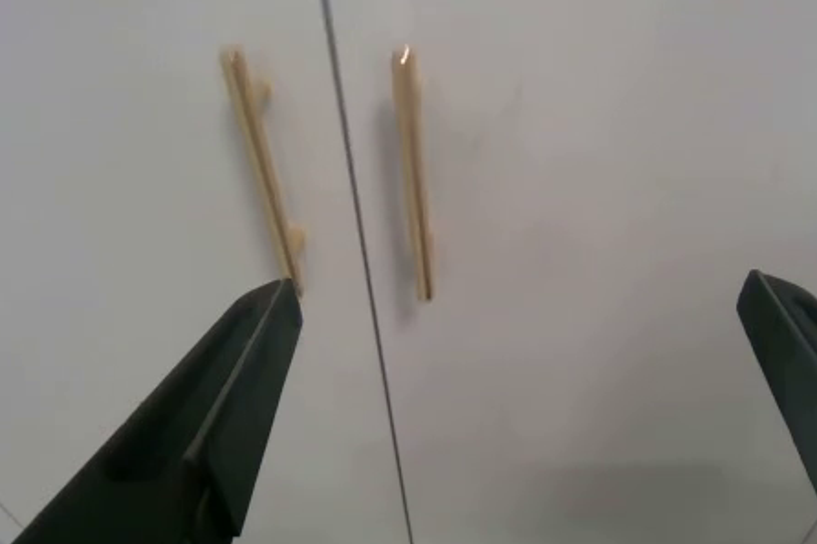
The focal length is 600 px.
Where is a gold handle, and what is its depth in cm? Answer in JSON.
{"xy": [250, 96], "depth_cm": 29.3}
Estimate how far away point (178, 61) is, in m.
0.290
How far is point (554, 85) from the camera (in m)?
0.293
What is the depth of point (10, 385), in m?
0.466
